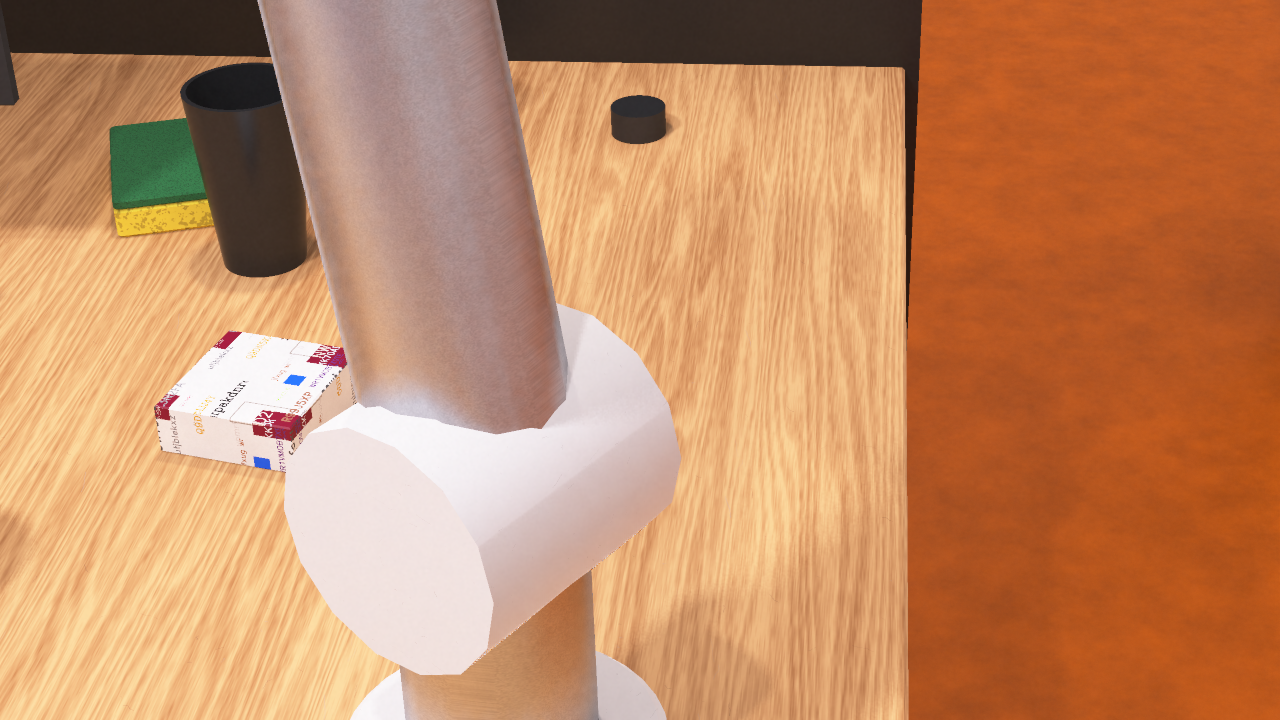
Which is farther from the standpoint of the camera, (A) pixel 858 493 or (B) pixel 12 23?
(B) pixel 12 23

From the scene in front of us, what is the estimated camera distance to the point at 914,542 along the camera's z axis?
2.31 meters

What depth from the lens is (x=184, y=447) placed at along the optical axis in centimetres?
106.6

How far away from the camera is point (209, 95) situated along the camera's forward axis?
3.996ft

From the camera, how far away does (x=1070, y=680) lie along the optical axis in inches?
82.63

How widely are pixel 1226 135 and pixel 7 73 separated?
7.799 ft

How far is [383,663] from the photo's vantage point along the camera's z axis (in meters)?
0.92

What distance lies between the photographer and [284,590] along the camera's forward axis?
969 millimetres

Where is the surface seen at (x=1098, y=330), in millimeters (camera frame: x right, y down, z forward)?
(587, -38, 2688)

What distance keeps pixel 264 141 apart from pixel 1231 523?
1.46 meters

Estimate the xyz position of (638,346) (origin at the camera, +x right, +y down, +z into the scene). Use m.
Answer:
(-0.001, -0.007, 1.150)

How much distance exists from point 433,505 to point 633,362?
103 mm

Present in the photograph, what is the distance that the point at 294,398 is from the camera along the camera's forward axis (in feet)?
3.48

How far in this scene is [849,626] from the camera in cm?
93.5

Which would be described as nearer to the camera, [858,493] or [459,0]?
[459,0]

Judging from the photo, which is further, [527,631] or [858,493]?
[858,493]

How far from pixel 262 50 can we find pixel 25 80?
0.550ft
